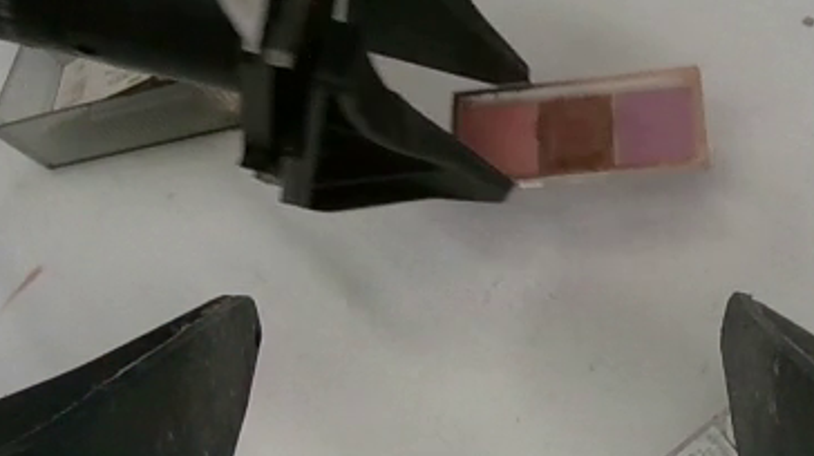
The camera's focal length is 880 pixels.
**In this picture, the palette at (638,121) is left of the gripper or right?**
right

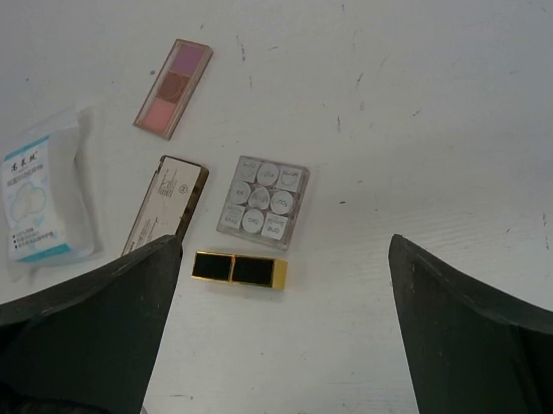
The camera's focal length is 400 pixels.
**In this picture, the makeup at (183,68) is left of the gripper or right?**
left

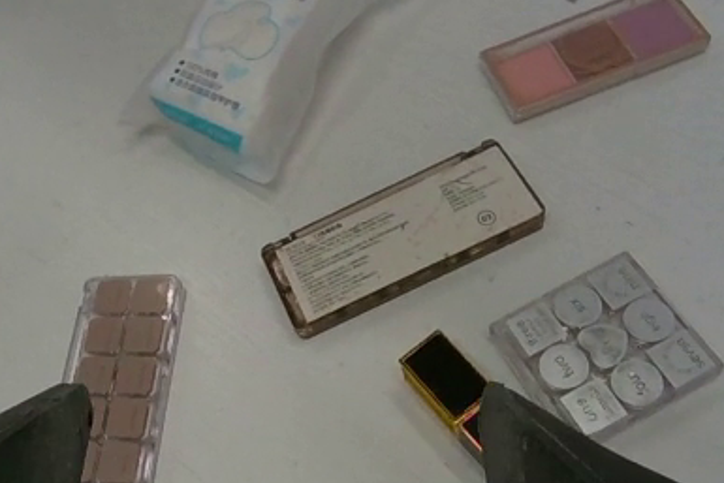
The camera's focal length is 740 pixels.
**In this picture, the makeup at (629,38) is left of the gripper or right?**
right

